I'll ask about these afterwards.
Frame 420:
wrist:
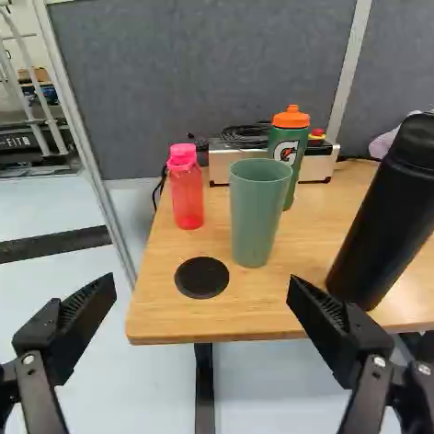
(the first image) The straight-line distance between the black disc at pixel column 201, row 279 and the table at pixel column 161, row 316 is 8.8 centimeters.
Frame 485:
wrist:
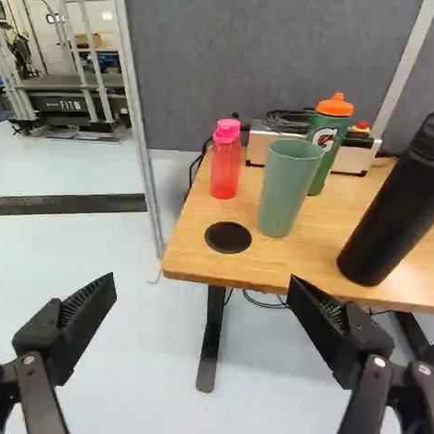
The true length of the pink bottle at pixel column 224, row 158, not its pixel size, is 17.9 centimeters.
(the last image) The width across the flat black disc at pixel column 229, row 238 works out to 9.3 centimeters.
